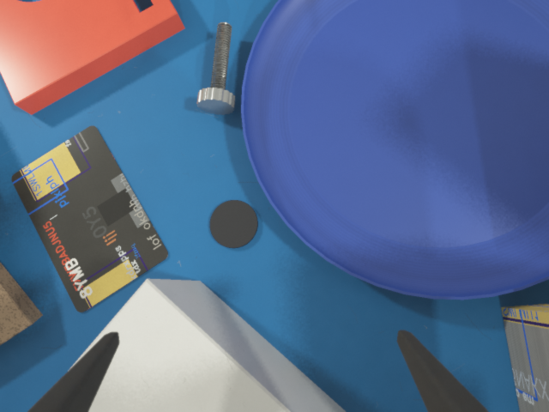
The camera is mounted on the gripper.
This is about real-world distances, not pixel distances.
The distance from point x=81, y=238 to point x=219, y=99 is 10.1 cm.
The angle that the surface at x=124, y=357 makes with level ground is 0 deg.
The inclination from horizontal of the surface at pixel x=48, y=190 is 0 deg.
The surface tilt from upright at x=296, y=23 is 70 deg.
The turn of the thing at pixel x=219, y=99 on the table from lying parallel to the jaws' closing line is 85 deg.
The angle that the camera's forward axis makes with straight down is 12 deg.
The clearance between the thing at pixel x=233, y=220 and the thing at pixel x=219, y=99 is 4.6 cm.
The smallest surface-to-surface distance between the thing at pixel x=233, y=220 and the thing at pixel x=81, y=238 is 2.4 cm.
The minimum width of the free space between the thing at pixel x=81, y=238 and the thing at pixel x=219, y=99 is 5.3 cm.
